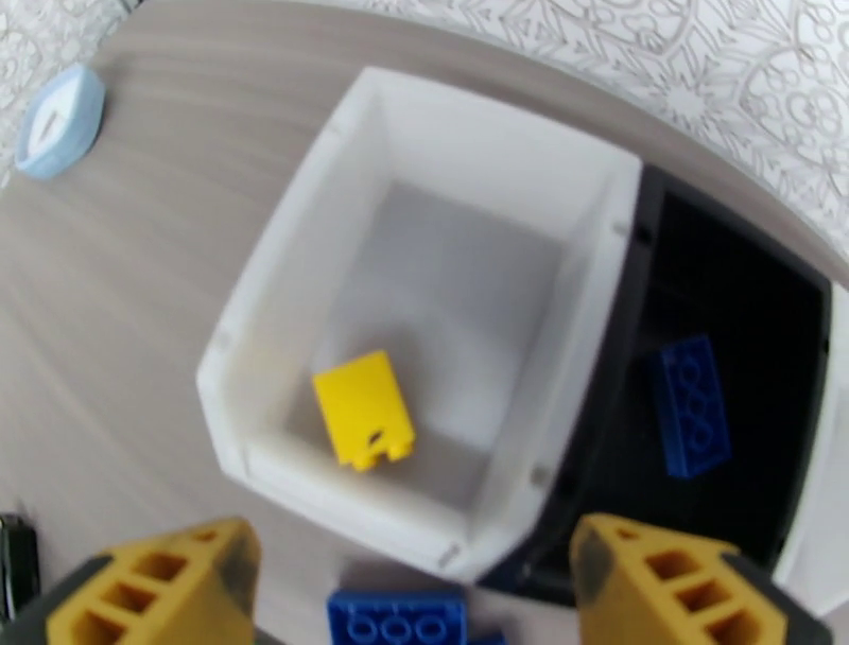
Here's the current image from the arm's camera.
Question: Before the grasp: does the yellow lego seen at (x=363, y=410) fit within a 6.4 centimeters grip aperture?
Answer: Yes

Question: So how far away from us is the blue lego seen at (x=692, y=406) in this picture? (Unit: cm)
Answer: It's 18.3 centimeters away.

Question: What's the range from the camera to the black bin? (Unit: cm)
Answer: Around 19.7 centimeters.

